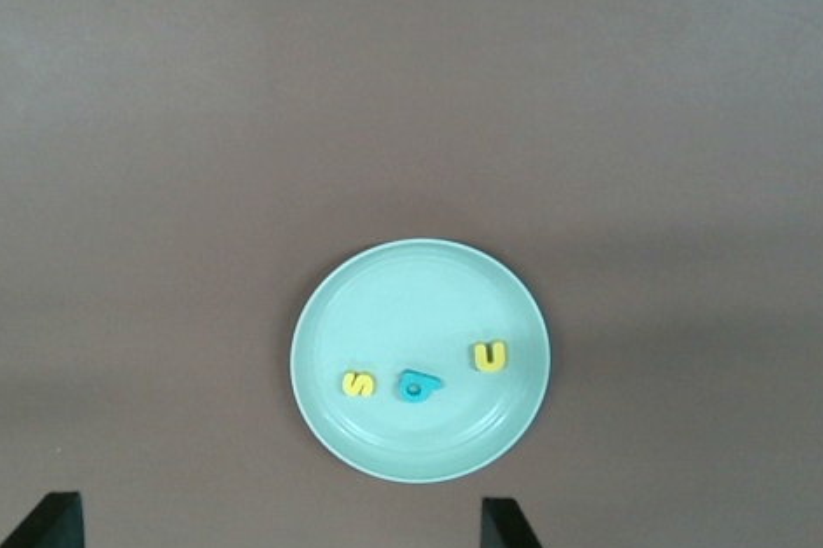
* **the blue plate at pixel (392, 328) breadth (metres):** 0.197
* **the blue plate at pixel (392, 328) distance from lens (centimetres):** 53.4
